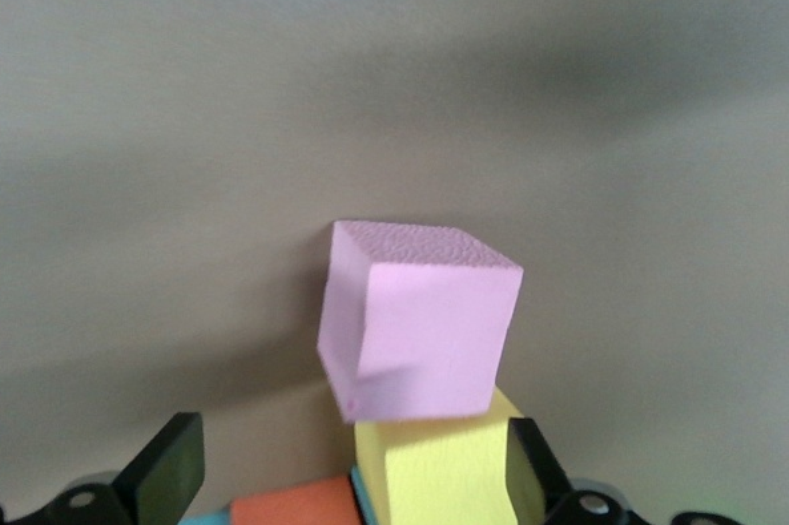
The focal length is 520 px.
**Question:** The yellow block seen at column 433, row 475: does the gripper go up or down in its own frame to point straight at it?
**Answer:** down

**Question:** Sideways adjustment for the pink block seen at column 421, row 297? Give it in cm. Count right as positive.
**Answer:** 2.2

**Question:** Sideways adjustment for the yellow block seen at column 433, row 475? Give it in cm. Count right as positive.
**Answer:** 2.8

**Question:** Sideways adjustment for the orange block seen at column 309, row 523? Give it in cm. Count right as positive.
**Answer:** -2.8

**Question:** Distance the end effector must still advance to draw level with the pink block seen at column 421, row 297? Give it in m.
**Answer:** 0.020

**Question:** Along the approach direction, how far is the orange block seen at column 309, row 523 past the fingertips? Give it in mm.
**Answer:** 76

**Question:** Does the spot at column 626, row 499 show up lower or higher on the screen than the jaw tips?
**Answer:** Lower.

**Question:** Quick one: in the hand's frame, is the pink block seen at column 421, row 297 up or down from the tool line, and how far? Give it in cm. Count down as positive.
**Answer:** -4.4

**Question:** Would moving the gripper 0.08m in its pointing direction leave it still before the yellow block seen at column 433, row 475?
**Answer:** No.

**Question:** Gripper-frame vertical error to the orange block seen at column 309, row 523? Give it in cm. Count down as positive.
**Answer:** 7.7

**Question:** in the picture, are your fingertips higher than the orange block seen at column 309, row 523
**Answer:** Yes.

